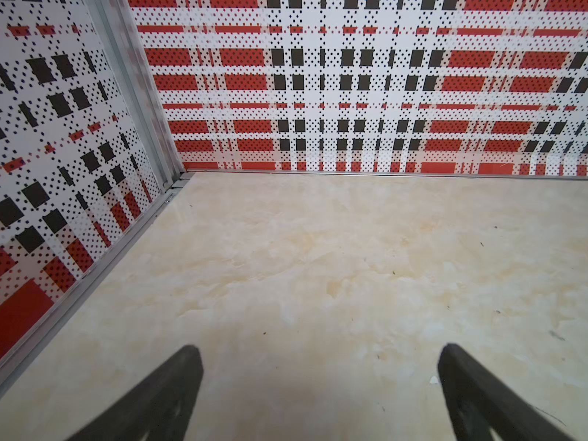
Please compare the point at (262, 361) and the point at (284, 202) and say which is nearer to the camera. Answer in a sentence.
Answer:
The point at (262, 361) is closest.
Give me the depth of the point at (501, 421). Answer in a sentence.
Answer:
Its depth is about 2.2 inches.
how far is the point at (284, 202) from the point at (294, 56) in real life
Answer in a sentence.
Answer:
I get 8.5 inches.
